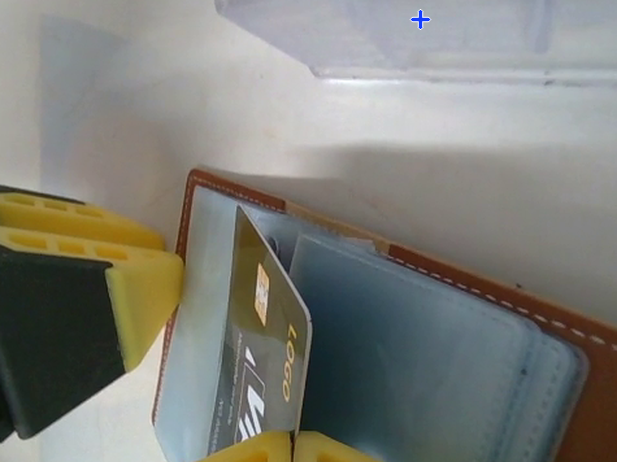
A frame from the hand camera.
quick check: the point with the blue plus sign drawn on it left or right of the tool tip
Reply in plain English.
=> My answer: right.
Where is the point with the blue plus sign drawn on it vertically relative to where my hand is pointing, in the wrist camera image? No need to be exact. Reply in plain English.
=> Jog 7 cm up.
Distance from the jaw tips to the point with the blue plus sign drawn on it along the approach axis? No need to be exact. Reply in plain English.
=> Around 6 cm forward.
